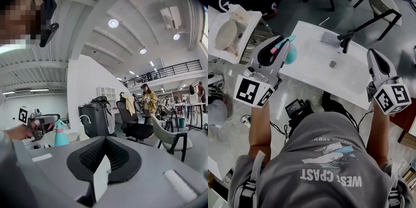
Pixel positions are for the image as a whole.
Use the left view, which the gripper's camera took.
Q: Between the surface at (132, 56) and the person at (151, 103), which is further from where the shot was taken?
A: The surface at (132, 56)
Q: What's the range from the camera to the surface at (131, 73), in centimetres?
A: About 711.5cm
